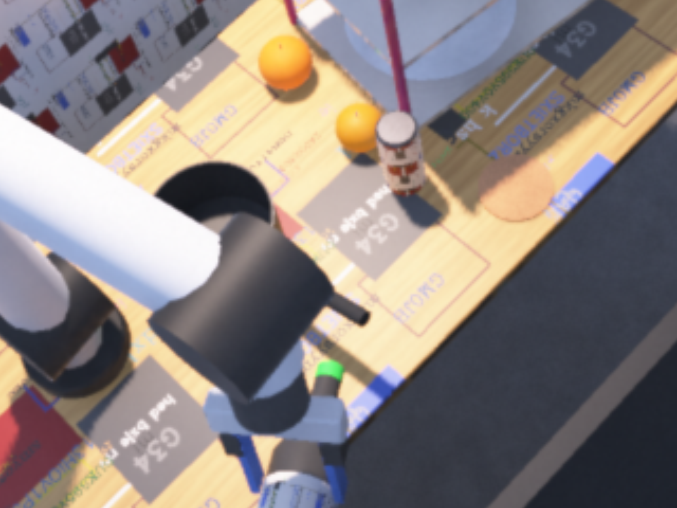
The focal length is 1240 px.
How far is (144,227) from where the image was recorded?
983 mm

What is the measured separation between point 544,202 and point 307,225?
0.30 meters

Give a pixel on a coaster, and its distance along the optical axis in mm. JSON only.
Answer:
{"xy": [515, 187], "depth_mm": 1598}

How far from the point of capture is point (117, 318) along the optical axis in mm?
1563

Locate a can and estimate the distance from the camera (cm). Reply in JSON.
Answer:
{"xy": [400, 153], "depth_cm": 151.5}

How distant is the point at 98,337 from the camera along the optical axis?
1542mm

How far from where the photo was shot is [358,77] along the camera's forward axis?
169.5 centimetres

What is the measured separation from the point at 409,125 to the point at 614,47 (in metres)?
0.35

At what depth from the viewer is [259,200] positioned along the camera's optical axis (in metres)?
1.63

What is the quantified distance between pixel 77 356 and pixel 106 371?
0.140 ft

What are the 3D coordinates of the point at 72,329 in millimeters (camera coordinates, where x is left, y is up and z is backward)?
(315, -89, -1456)

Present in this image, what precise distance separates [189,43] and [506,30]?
2.104ft

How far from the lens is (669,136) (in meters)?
2.55

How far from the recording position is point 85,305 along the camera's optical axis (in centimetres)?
146.1

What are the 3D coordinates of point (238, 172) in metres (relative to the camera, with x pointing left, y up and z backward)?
(0.129, 0.105, -1.582)

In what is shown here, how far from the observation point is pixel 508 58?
167.4cm
